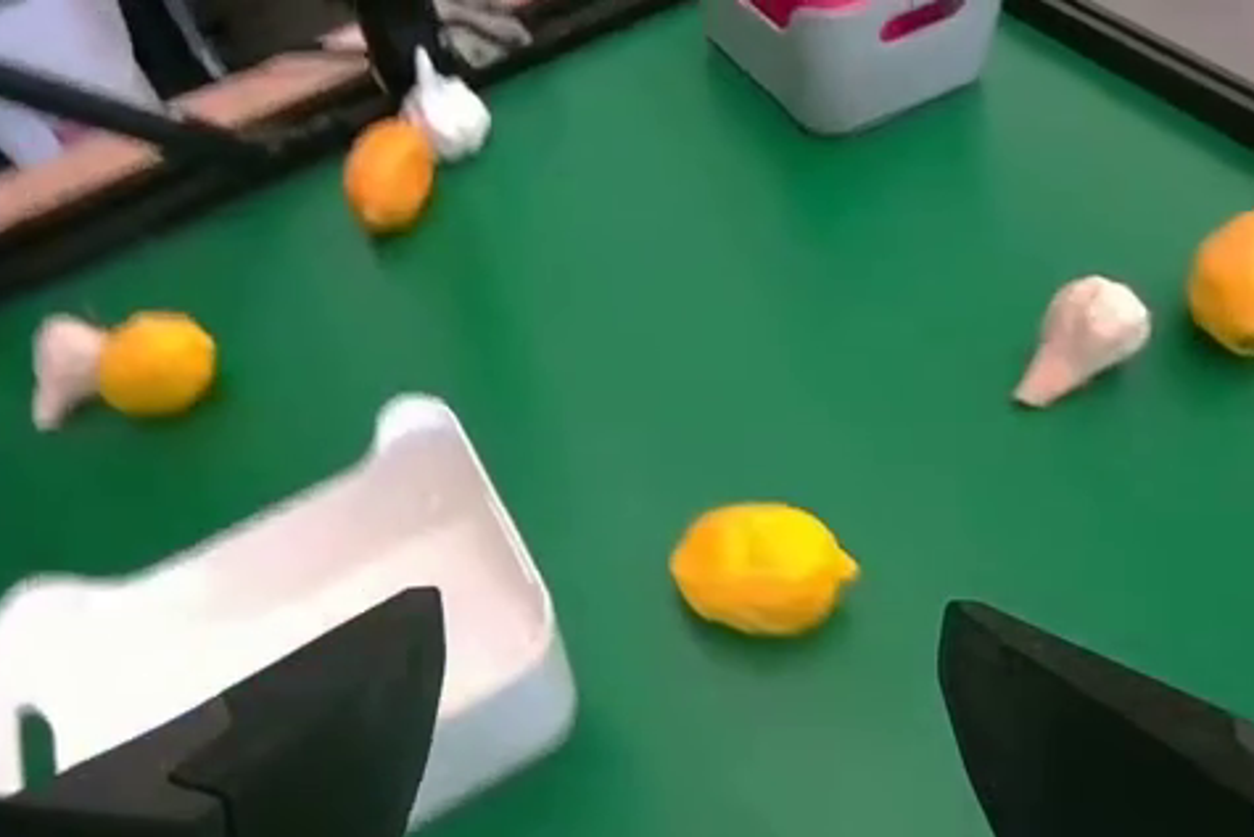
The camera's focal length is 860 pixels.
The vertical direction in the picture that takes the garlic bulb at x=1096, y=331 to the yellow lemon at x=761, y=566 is down.
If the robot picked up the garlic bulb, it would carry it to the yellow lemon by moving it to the left in the frame.
